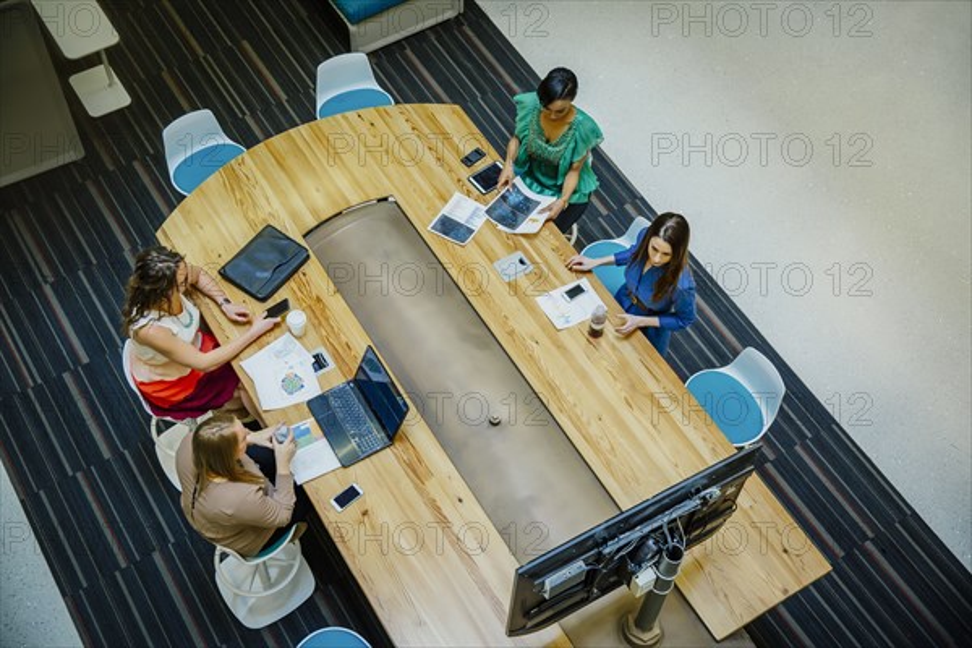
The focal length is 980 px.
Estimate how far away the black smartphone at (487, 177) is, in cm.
530.1
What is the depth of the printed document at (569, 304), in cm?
490.6
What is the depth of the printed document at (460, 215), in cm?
515.2
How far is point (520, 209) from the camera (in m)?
5.199
